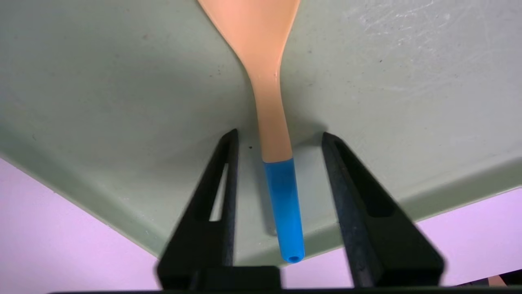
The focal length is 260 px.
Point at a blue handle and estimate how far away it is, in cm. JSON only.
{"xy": [279, 170], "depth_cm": 11.7}
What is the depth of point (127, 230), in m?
0.153
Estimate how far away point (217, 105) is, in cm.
11.1
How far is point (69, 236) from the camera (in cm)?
16.5
